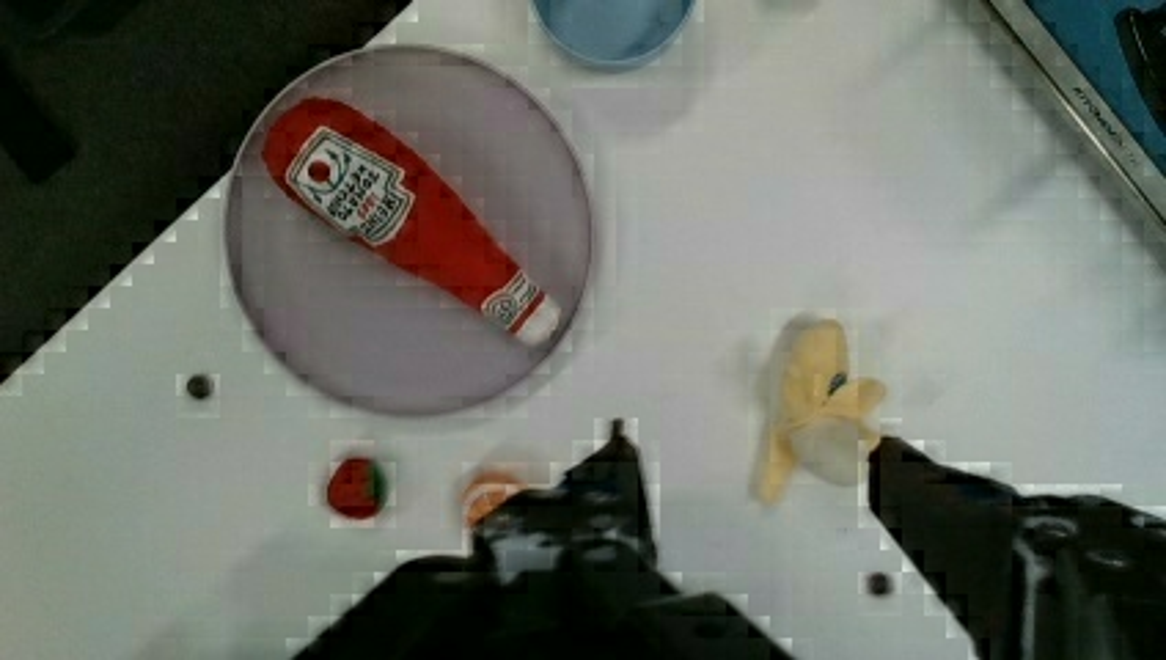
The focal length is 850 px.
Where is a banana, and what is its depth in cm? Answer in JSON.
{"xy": [812, 405], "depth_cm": 59.4}
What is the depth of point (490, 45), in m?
0.590
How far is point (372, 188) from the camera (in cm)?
53.5
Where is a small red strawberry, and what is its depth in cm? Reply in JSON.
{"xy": [356, 488], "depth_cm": 57.8}
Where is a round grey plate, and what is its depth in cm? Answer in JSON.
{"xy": [303, 331], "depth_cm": 58.3}
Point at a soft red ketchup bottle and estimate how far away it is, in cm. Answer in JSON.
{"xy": [413, 213], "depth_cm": 54.0}
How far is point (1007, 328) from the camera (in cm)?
60.9
